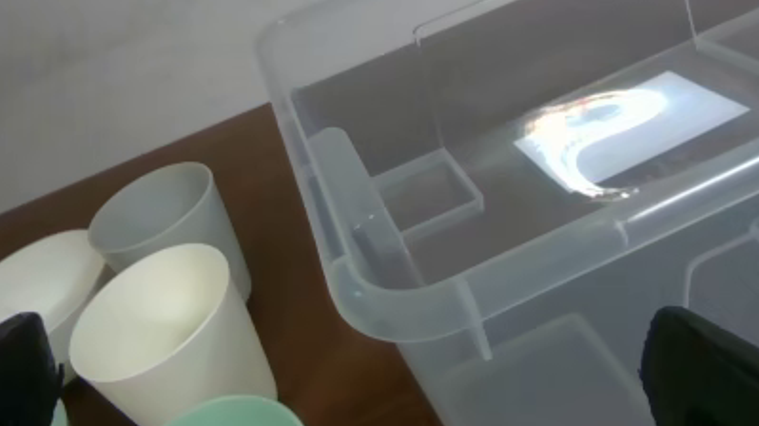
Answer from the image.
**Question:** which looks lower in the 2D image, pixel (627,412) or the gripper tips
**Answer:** In the 2D image, pixel (627,412) appears lower than the gripper tips.

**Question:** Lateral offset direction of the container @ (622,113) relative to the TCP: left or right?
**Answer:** The container @ (622,113)? right.

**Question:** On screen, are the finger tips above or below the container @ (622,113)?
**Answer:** In the image, the finger tips are below the container @ (622,113).

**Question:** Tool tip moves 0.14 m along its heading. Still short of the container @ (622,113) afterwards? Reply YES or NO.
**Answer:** YES

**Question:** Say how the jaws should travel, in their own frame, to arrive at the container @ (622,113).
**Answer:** You'd move 0.177 m to the right, 0.101 m down and 0.301 m forward.

